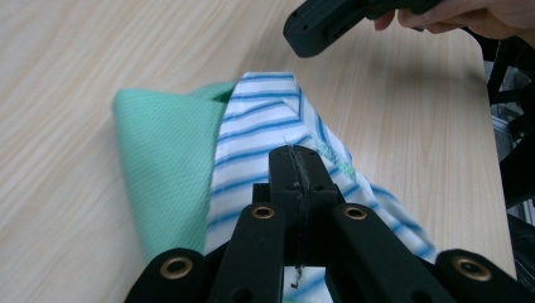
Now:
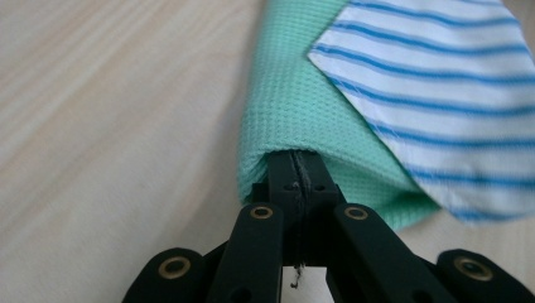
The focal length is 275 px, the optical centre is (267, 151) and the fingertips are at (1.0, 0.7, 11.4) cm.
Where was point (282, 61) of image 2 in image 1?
[160, 234]
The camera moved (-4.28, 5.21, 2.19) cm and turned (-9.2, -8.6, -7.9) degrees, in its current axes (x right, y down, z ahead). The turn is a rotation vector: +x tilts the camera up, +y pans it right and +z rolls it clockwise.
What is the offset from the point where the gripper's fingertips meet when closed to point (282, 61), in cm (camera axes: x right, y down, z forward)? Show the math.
Match in image 1: (160, 234)
Lens distortion: small
Without the rotation = (160, 234) rotated by (9.2, 8.6, 7.9) degrees = (201, 174)
Shift in y = 174 - 61 = 113 px
Pixels from centre = 174 - 151 = 23 px
Depth = (focal length × move down - pixels from centre × move ahead) / shift = (275 × 5.21 - 23 × 2.19) / 113 = (1432.75 - 50.37) / 113 = 1382.38 / 113 = 12.2 cm
Right of the camera = (x - centre x) × depth / focal length = (282 - 267) × 12.2 / 275 = 0.7 cm
Down from the camera = (y - centre y) × depth / focal length = (61 - 151) × 12.2 / 275 = -4.0 cm
Offset = (right, down, depth) - fingertips = (0.7, -4.0, 12.2) - (1.0, 0.7, 11.4) = (-0.3, -4.7, 0.8) cm
Between the fingers? no
